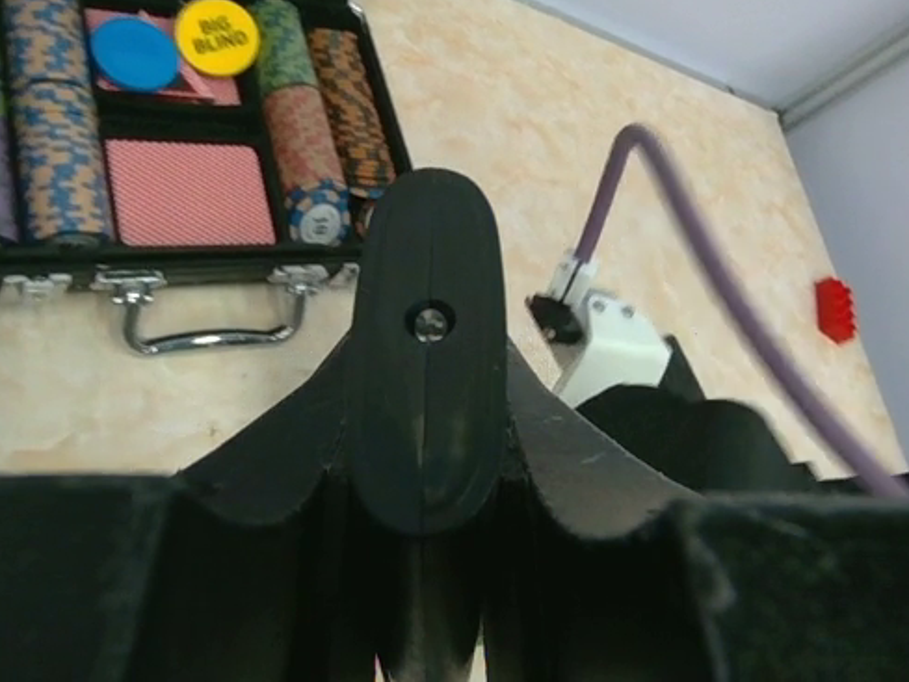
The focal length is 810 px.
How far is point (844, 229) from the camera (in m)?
0.955
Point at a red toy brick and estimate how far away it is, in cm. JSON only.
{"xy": [833, 296], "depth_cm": 82.5}
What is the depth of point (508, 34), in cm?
74.1
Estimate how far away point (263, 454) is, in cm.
8.0
